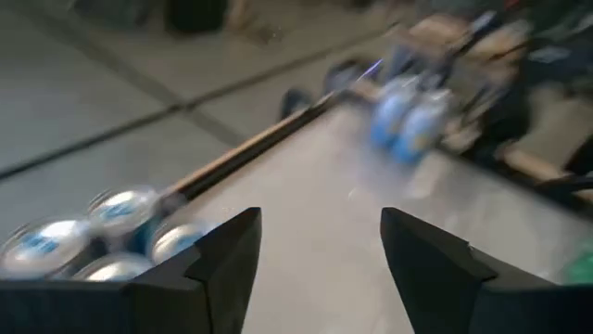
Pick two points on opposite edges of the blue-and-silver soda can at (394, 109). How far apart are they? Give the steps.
Physical span ≈ 6.7 cm
Endpoints: (378, 103), (406, 114)
Apparent span = sqrt((406 - 378)^2 + (114 - 103)^2) = 30 px
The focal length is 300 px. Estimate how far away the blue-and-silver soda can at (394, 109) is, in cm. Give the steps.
Distance = focal length * physical span / apparent span = 300 * 6.7 / 30 = 67.0 cm
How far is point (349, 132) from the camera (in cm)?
65.1
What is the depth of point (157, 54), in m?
2.65
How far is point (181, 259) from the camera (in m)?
0.07
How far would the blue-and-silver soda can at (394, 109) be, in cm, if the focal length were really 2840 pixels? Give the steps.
Distance = focal length * physical span / apparent span = 2840 * 6.7 / 30 = 634.3 cm
